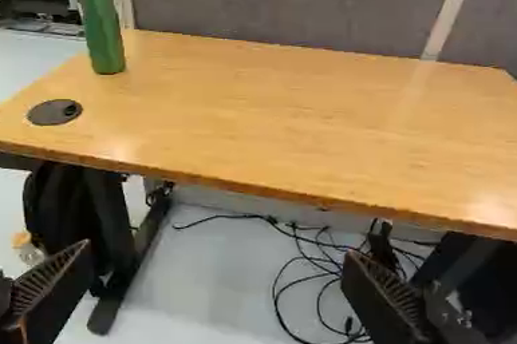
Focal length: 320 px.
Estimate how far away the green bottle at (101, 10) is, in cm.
61.1
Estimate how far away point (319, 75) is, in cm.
75.6
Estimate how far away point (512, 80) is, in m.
0.78
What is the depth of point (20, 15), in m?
3.18
